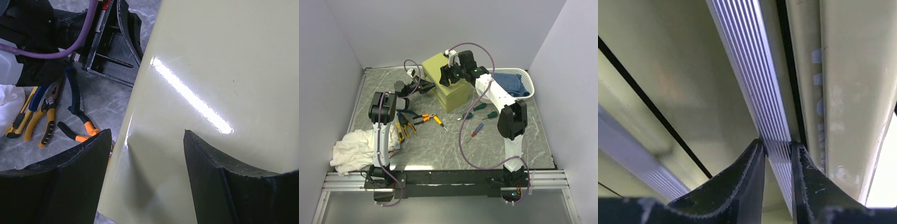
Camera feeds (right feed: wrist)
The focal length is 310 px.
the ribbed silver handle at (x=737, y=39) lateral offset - 1.1cm to the left
